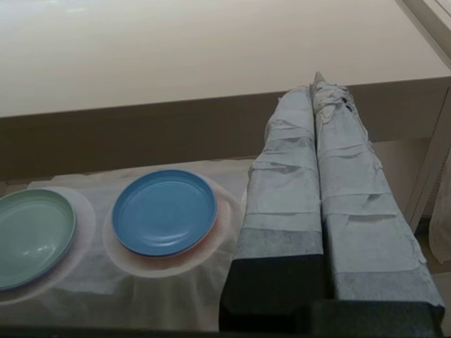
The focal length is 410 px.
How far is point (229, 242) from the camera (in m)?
0.740
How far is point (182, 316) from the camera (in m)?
0.706
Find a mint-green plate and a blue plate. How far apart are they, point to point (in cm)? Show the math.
Mint-green plate: pixel (17, 238), depth ≈ 73.9 cm
Blue plate: pixel (163, 212), depth ≈ 77.6 cm
Gap in the image plane ≈ 26.1 cm
Depth gap = 77.6 − 73.9 = 3.7 cm
Straight-line distance = √(gap in the image plane² + depth gap²) = √(26.1² + 3.7²) = 26.4 cm
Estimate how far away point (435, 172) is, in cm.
55.2
